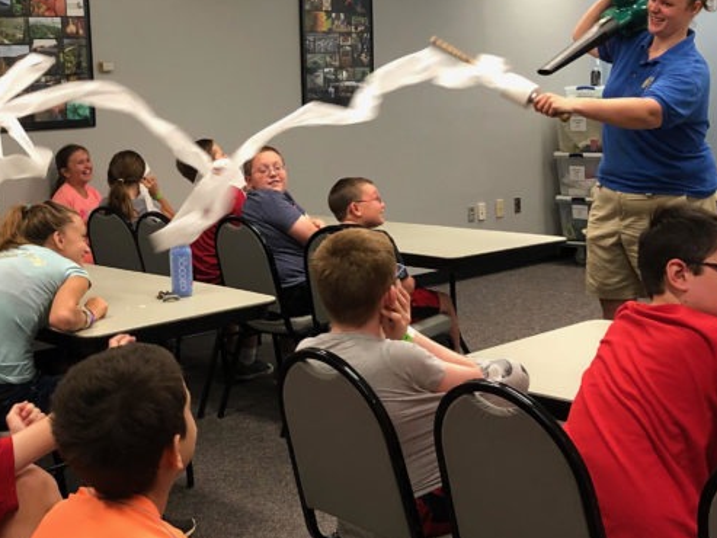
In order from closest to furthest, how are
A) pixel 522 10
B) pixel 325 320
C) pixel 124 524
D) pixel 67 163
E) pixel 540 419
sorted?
pixel 124 524, pixel 540 419, pixel 325 320, pixel 67 163, pixel 522 10

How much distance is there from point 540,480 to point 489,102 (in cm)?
697

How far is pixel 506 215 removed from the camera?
8973 millimetres

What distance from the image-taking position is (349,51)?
770cm

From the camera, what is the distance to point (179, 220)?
9.26 feet

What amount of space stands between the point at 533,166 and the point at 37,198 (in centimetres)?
442

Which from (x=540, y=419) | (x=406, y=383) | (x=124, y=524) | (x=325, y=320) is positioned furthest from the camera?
(x=325, y=320)

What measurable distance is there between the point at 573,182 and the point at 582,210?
268 mm

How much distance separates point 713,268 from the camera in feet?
6.99

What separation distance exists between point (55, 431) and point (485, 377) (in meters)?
1.17

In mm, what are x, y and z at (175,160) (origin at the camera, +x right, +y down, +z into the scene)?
(-1116, -660, 6747)

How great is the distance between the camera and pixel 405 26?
8.05 m

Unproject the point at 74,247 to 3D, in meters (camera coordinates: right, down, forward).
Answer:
(-0.97, -0.07, 3.76)

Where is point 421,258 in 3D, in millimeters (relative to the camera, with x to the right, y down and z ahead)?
(268, -51, 4954)

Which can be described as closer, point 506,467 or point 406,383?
point 506,467

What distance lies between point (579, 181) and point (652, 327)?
23.2 ft

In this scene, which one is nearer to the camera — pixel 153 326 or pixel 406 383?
pixel 406 383

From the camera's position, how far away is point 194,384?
5.51 metres

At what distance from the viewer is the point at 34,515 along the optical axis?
2.06m

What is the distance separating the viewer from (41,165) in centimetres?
276

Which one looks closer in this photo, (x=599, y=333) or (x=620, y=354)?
(x=620, y=354)

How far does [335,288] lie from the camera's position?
8.08 feet

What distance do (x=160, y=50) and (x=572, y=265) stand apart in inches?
148
